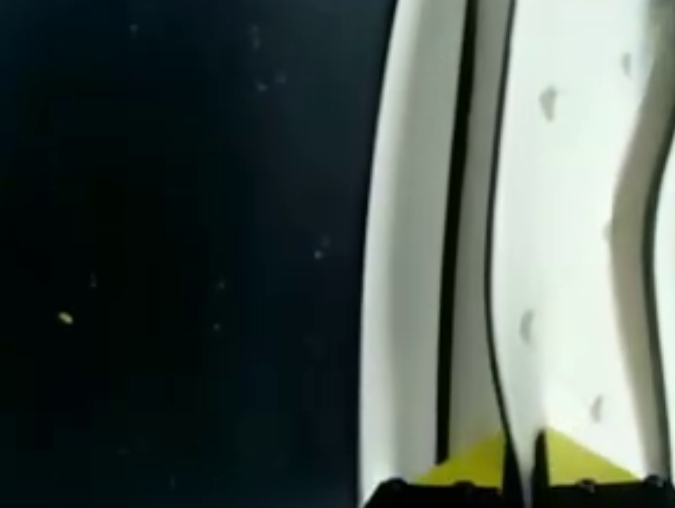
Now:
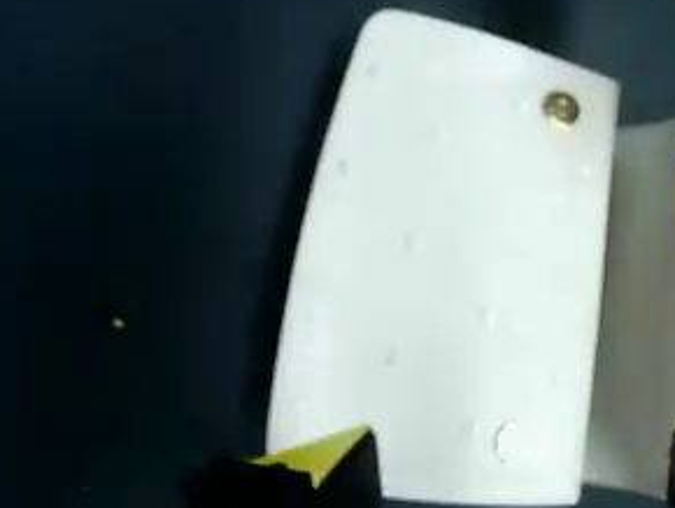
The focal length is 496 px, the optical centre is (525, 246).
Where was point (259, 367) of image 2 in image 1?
[326, 379]
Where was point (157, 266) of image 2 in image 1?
[132, 204]
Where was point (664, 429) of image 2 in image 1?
out of view
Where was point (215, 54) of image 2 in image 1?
out of view
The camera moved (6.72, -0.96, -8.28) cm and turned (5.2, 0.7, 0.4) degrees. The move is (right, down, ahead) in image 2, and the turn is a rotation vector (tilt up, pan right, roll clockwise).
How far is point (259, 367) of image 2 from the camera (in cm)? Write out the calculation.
Match in image 1: (326, 379)
Lens distortion: too large to triangulate
Depth ≈ 19.4 cm
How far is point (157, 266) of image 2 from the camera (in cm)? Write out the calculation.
Match in image 1: (132, 204)
Lens distortion: too large to triangulate
Depth ≈ 16.5 cm
